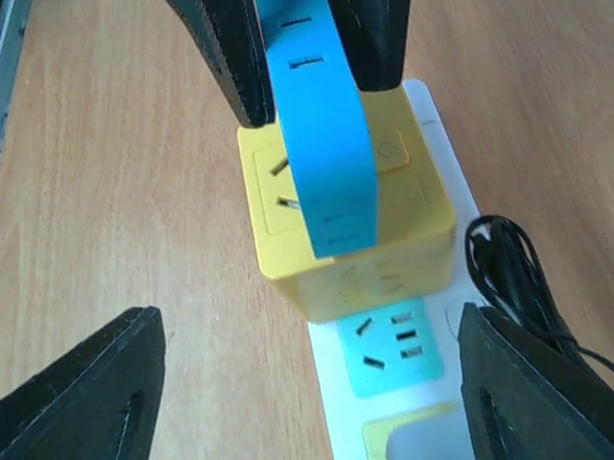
**If you covered the half of the photo that doesn't show the yellow plug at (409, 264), which half would stay visible, right or left?
[A] right [B] left**
[A] right

**With y growing downward, would a filter keeping objects whose y is smaller than the y of the long white plastic power strip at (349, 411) keep the yellow plug?
[A] no [B] yes**
[B] yes

